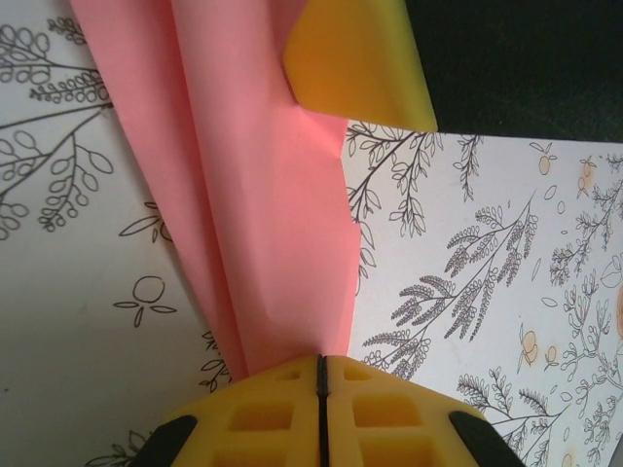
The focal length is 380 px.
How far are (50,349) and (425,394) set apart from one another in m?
0.068

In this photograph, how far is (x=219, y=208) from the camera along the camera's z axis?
79 millimetres

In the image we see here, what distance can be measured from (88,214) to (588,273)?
209 millimetres

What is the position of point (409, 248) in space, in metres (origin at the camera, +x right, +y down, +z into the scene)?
(0.029, 0.004, 0.115)

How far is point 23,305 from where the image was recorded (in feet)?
0.211

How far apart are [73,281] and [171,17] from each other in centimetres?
5.4

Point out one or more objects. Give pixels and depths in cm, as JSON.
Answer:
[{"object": "coral-pink paper", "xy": [263, 214], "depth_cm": 8.4}]

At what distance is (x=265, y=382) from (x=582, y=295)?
0.172 meters

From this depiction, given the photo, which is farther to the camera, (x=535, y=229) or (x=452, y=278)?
(x=535, y=229)

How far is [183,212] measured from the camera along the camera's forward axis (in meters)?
0.077

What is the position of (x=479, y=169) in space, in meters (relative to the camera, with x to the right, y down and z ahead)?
(0.058, -0.023, 0.134)

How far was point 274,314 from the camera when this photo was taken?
0.287 feet

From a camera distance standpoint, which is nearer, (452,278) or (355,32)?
(355,32)

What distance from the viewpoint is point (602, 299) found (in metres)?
0.190

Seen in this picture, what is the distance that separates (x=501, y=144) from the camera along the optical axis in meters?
0.141

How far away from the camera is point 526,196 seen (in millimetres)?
151

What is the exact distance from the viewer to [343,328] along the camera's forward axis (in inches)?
3.95

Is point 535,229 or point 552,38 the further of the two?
point 535,229
